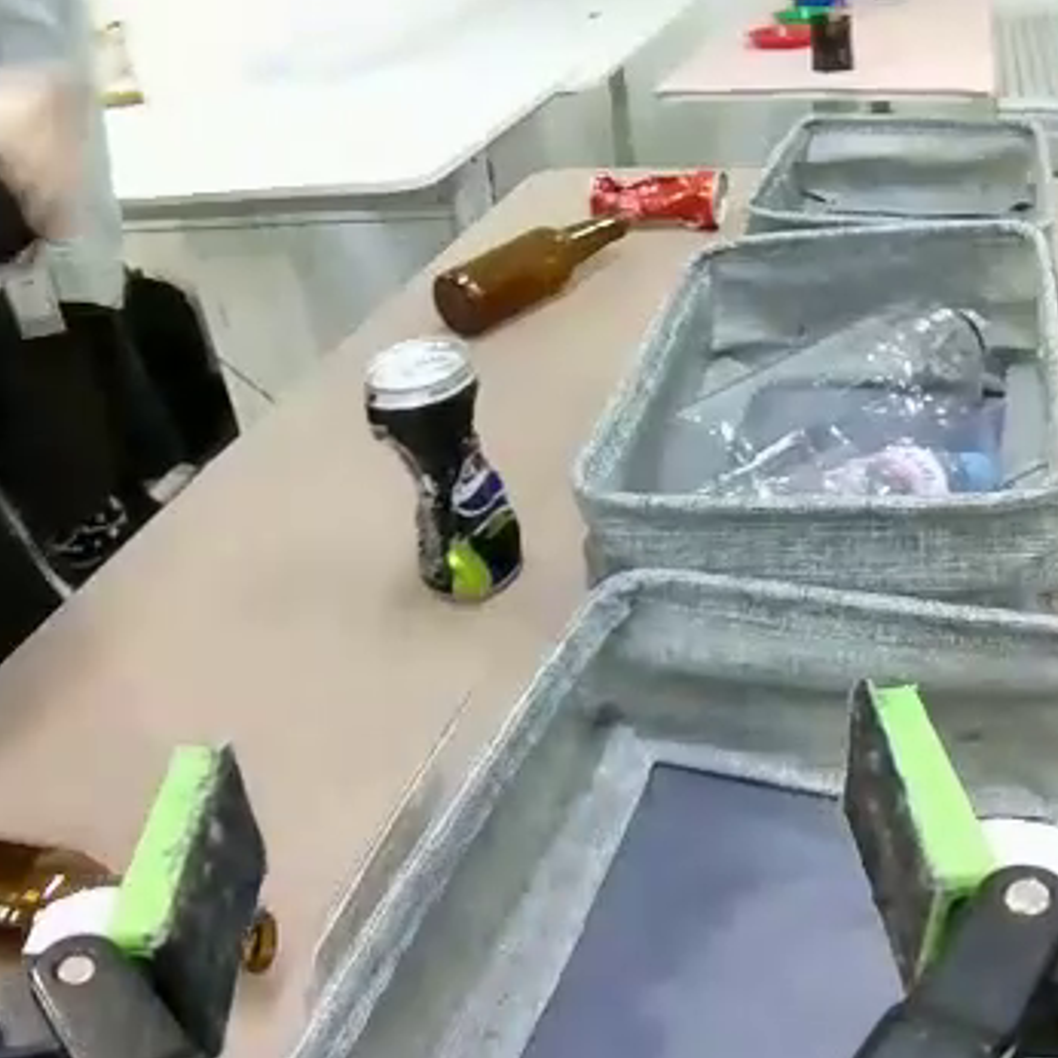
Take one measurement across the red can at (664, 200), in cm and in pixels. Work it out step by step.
True span ~ 11.7 cm
Endpoints: (591, 200), (720, 200)
Apparent span = 720 - 591 = 129 px
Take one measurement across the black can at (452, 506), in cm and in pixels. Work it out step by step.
True span ~ 13.6 cm
Endpoints: (405, 340), (478, 596)
Apparent span = sqrt((478 - 405)**2 + (596 - 340)**2) = 266 px
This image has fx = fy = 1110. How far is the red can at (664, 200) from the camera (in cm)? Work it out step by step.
Distance from the camera = focal length * true span / apparent span = 1110 * 11.7 / 129 = 100.7 cm
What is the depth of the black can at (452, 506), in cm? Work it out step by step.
Distance from the camera = focal length * true span / apparent span = 1110 * 13.6 / 266 = 56.8 cm
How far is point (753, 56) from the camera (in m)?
2.018
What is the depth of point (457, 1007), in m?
0.355
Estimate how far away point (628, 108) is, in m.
3.244
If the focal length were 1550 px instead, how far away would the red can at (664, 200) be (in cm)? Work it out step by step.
Distance from the camera = focal length * true span / apparent span = 1550 * 11.7 / 129 = 140.6 cm
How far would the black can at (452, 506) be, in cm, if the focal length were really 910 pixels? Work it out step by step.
Distance from the camera = focal length * true span / apparent span = 910 * 13.6 / 266 = 46.5 cm
